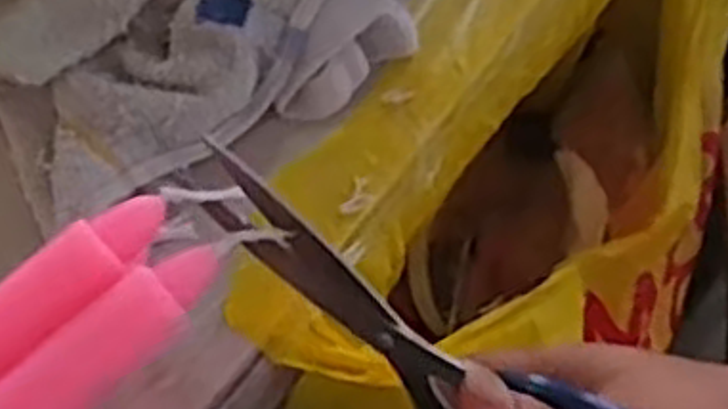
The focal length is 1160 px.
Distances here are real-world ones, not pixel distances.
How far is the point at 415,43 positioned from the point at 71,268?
0.181 meters

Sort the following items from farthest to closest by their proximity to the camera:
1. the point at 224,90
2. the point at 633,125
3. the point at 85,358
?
the point at 633,125
the point at 224,90
the point at 85,358

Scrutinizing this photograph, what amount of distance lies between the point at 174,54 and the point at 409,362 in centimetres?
15.2

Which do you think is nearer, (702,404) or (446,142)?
(702,404)

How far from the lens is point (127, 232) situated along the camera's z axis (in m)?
0.341

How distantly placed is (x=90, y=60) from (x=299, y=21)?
0.254 feet

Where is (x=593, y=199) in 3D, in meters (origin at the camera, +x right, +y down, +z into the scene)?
(0.121, -0.002, 0.604)

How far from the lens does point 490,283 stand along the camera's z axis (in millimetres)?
635

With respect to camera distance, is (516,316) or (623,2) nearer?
(516,316)

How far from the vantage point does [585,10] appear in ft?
1.691

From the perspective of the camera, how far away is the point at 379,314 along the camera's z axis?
350 millimetres

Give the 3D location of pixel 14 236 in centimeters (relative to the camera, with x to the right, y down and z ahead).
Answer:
(-12.3, 1.1, 42.3)

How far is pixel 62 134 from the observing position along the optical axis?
0.417 meters

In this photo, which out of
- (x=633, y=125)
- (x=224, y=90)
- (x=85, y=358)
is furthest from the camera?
(x=633, y=125)

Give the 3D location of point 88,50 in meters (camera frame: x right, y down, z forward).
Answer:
(-0.100, -0.057, 0.432)

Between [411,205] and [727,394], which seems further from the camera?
[411,205]

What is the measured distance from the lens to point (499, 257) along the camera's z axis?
25.25 inches

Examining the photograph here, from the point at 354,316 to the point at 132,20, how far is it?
0.156m

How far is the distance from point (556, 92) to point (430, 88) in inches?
8.82

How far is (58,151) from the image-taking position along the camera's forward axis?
41.4cm

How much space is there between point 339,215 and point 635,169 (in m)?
0.264

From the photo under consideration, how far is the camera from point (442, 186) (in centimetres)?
46.3

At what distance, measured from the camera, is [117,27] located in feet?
1.428
